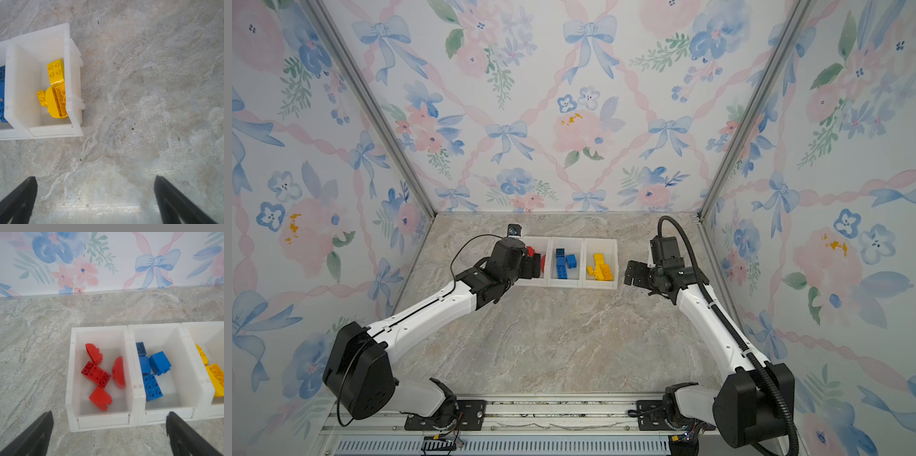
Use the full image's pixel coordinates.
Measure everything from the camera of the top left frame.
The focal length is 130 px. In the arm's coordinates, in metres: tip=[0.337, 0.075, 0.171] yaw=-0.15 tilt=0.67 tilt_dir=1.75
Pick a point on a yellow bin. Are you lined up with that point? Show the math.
Yellow bin: at (52, 131)
Spot straight below the gripper: (115, 153)
Gap right in the picture ~ -0.116 m
Gap up in the picture ~ 0.040 m
Picture right, in the arm's axes = (cos(yaw), sin(yaw)) = (cos(-0.15), sin(-0.15)) = (0.989, -0.149)
Picture up, in the arm's axes = (-sin(yaw), cos(yaw)) = (0.149, 0.989)
Move = gap right * picture right + gap up * picture up = -0.116 * (0.989, -0.149) + 0.040 * (0.149, 0.989) = (-0.109, 0.057) m
Goal = tip + move = (0.337, 0.075) + (-0.109, 0.057) = (0.228, 0.132) m
Distance to move = sqrt((-0.109)**2 + 0.057**2) = 0.123 m
Lined up (within 0.02 m)? 0.123 >= 0.02, so no
